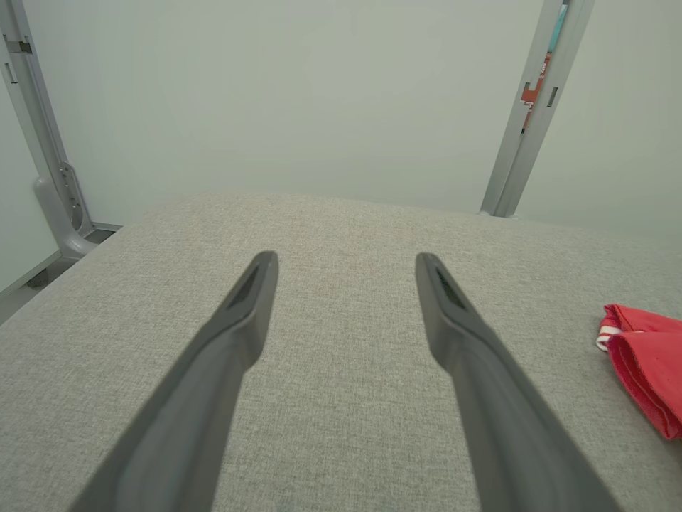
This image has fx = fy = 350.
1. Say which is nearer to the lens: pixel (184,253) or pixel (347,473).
pixel (347,473)
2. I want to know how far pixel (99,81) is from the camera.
27.1 in
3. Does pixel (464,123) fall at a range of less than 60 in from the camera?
yep
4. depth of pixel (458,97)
24.8 in
